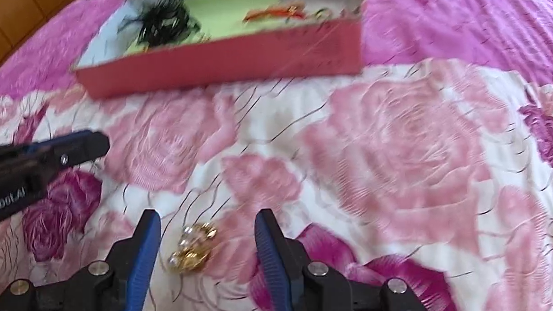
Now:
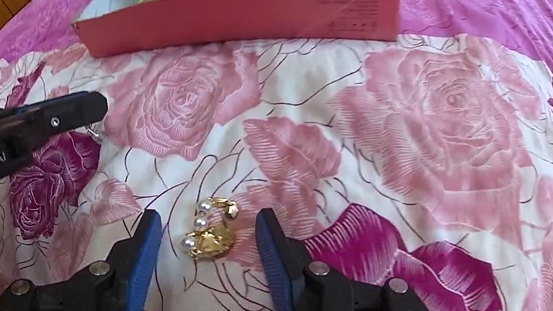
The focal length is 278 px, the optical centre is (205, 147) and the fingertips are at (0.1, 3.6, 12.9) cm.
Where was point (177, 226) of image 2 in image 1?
[166, 248]
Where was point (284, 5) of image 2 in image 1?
[257, 52]
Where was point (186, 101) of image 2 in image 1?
[173, 142]
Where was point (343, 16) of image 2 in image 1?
[310, 57]
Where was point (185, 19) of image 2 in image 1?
[172, 68]
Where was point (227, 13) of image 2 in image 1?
[208, 62]
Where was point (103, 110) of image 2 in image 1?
[106, 148]
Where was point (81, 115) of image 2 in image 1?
[86, 152]
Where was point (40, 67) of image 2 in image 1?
[44, 108]
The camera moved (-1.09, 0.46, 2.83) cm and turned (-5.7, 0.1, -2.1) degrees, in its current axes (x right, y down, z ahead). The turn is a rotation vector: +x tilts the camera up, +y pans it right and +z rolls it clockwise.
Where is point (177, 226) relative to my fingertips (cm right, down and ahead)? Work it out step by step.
Same point in image 1: (166, 248)
Lens distortion: too large to triangulate
Depth by eye ≈ 12.6 cm
Right of the camera = (x - centre x) × depth / focal length = (177 - 205) × 12.6 / 278 = -1.3 cm
Down from the camera = (y - centre y) × depth / focal length = (226 - 147) × 12.6 / 278 = 3.6 cm
From the fingertips = (right, down, depth) - fingertips = (-1.3, 3.6, 12.6) - (0.1, 3.6, 12.9) = (-1.4, 0.0, -0.3) cm
Between the fingers? yes
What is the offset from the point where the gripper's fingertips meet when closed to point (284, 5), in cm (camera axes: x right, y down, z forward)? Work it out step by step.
Same point in image 1: (257, 52)
Lens distortion: too large to triangulate
Depth by eye ≈ 15.5 cm
Right of the camera ≈ 5.0 cm
Down from the camera ≈ -9.1 cm
From the fingertips = (right, down, depth) - fingertips = (5.0, -9.1, 15.5) - (0.1, 3.6, 12.9) = (4.9, -12.7, 2.6) cm
Between the fingers? no
